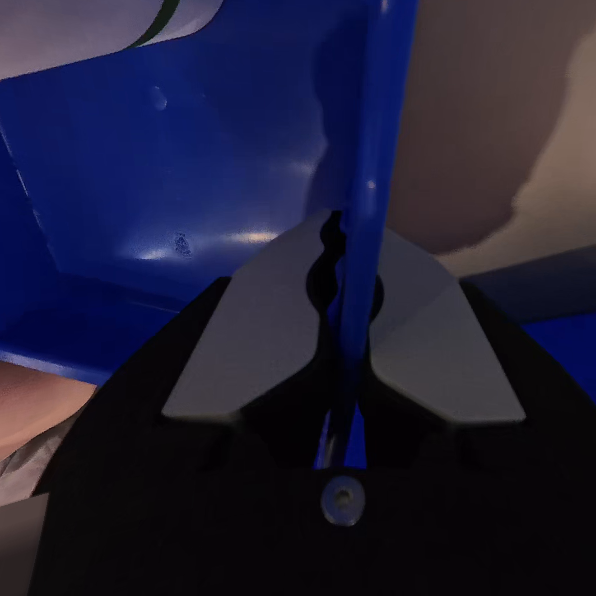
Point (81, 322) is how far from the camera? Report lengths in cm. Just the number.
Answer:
23.6
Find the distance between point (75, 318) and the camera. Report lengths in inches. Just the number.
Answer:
9.4
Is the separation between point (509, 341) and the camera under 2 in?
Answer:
No
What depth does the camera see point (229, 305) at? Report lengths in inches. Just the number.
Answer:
3.5
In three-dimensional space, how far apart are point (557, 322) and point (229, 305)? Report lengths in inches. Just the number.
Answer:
7.6
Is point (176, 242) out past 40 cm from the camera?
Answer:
No
